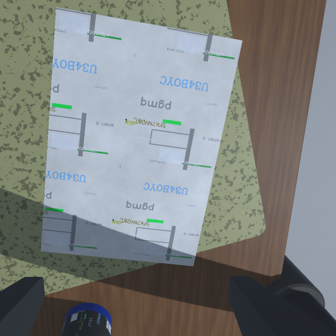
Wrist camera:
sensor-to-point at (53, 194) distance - 35.0cm
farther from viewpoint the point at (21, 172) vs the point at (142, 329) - The point at (142, 329)
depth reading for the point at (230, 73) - 34.0cm
